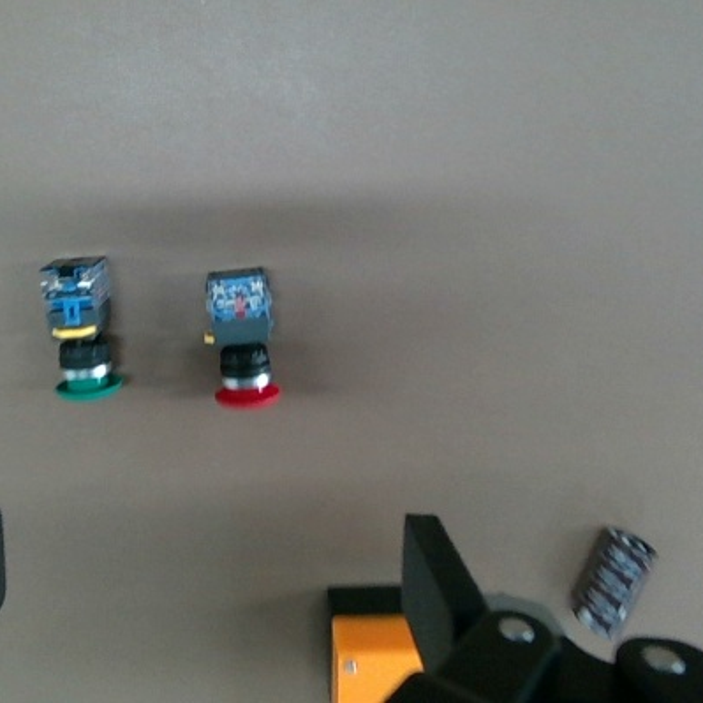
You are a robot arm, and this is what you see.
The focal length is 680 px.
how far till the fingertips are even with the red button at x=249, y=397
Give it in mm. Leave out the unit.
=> 227
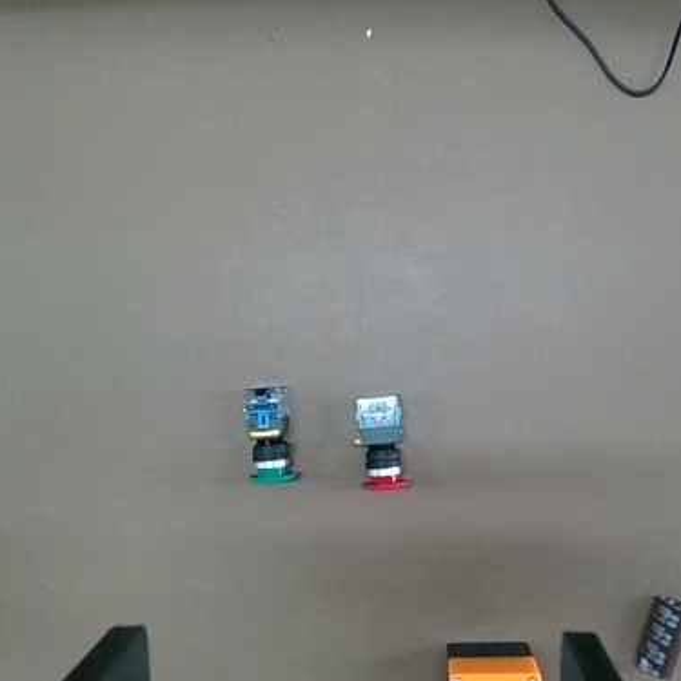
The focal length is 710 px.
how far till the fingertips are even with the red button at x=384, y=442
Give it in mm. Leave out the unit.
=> 408
